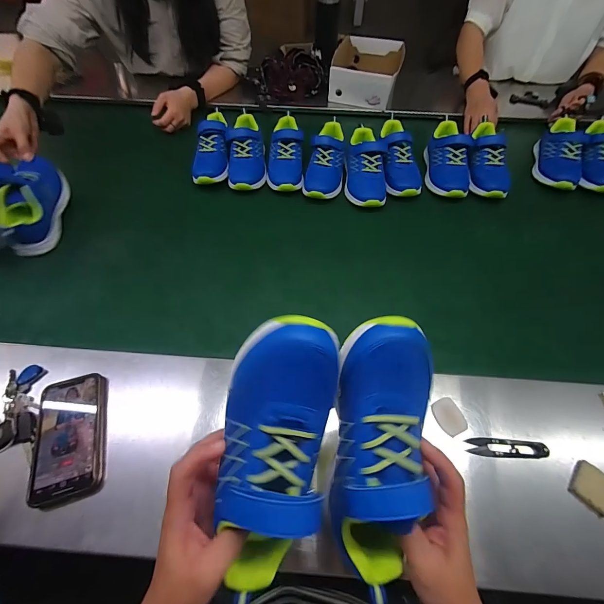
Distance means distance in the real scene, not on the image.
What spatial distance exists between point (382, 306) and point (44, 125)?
0.856 m

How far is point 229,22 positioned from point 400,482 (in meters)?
1.124

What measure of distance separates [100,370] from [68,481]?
0.480 feet

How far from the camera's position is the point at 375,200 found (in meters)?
0.656

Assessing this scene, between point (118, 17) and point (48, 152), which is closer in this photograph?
point (48, 152)

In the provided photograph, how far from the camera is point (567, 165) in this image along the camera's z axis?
2.344 ft

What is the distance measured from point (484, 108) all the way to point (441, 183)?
33.1 centimetres

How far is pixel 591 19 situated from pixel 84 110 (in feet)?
4.566

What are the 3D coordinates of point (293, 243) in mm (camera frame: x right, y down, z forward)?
(-18, -120, 627)

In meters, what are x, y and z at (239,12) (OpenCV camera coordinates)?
(-0.173, -0.796, 0.839)

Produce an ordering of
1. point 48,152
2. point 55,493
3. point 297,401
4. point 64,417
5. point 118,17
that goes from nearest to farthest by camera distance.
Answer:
point 297,401 < point 55,493 < point 64,417 < point 48,152 < point 118,17

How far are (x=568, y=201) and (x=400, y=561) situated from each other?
0.870 m

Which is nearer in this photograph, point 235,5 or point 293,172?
point 293,172

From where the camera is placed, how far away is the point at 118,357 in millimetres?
470

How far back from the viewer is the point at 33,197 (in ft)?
1.922

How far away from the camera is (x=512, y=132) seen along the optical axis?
927mm

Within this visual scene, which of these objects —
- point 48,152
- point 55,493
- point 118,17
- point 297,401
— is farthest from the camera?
point 118,17

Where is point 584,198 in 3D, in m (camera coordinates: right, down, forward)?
(0.678, -0.249, 0.734)

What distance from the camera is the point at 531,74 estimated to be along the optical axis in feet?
3.090

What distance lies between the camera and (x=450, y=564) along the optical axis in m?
0.244

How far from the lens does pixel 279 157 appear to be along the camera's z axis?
2.338 feet

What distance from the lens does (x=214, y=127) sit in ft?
2.336

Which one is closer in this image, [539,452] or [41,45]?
[539,452]
